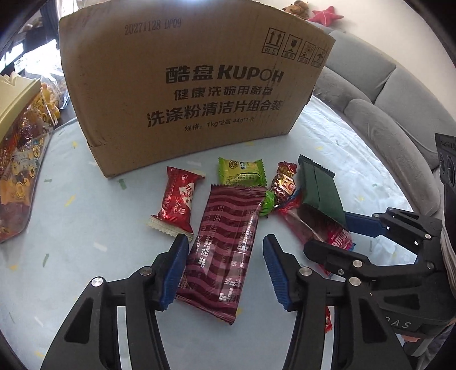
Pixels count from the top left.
- true width of the maroon wrapper (millimetres): 39
- straight-line distance the cardboard box at pixel (197, 85) to the maroon wrapper at pixel (225, 250) (millimetres): 116
- distance from camera to the cardboard box (millimetres): 108
- the maroon wrapper depth estimate (millimetres): 108
